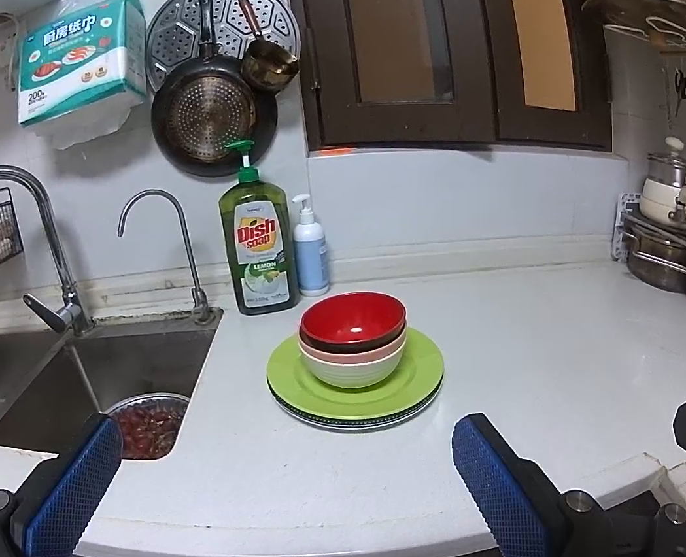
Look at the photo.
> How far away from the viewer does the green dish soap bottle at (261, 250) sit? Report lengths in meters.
0.644 meters.
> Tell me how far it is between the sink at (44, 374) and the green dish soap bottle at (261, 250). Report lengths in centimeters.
46.5 centimeters.
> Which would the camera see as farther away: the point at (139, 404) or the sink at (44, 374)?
The point at (139, 404).
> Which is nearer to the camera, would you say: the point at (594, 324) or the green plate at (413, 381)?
The green plate at (413, 381).
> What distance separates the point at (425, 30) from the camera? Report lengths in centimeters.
69.1 centimeters.
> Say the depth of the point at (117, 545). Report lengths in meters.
0.259 meters.
